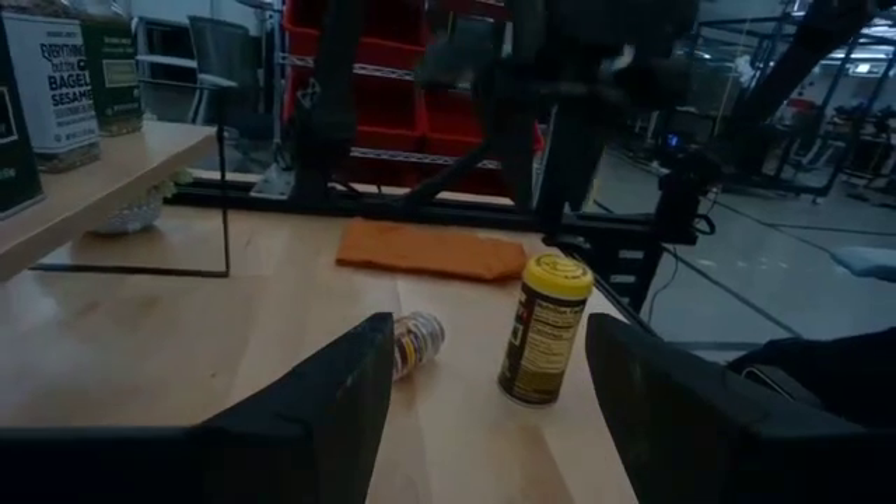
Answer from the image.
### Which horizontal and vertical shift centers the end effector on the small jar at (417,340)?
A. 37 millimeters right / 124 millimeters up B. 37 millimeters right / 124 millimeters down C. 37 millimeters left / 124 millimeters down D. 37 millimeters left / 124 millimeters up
C

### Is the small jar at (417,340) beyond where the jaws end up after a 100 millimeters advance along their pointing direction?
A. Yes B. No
A

